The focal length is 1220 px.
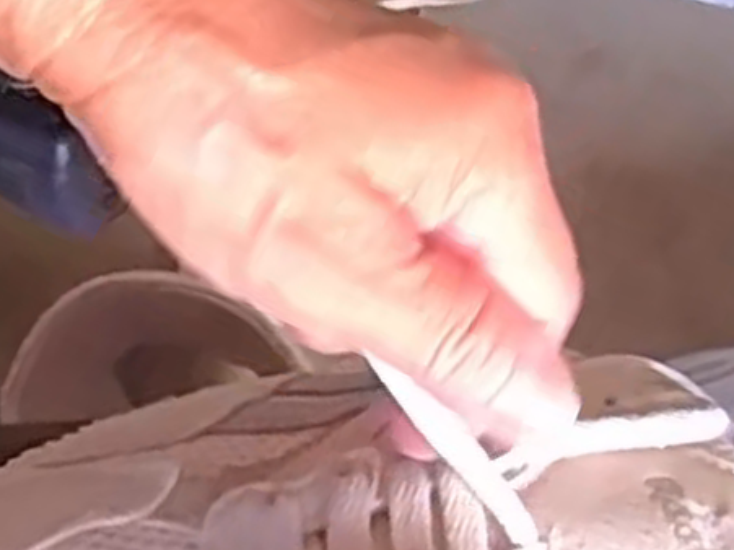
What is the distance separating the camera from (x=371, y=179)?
0.200m

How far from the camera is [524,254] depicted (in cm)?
22.2

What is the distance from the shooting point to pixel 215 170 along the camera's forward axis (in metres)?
0.193

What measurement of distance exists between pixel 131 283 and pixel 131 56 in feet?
0.997

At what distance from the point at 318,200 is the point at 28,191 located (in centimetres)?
8.8

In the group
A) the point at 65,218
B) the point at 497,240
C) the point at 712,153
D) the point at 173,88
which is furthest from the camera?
the point at 712,153

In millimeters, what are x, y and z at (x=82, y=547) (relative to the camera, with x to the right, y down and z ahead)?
(-54, 52, 237)

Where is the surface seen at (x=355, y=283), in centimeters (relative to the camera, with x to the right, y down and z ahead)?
(-0.2, 0.1, 19.9)

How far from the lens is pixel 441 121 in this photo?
204 mm

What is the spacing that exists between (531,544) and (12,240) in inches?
15.20

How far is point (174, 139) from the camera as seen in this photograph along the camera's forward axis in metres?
0.192

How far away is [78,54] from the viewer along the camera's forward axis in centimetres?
19.2

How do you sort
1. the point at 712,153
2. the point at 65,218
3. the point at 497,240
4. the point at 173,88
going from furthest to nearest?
1. the point at 712,153
2. the point at 65,218
3. the point at 497,240
4. the point at 173,88

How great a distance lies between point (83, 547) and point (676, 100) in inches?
29.69

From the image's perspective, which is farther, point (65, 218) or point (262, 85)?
point (65, 218)

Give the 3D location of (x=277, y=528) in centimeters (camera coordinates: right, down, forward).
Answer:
(-1.7, 4.9, 24.1)

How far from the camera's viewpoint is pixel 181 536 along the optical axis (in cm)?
24.1

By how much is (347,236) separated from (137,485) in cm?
8.6

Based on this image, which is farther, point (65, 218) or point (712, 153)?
point (712, 153)

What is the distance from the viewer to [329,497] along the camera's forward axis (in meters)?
0.244

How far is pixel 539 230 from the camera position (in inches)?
8.72

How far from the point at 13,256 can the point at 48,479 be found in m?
0.325

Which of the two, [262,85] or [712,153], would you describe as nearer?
[262,85]
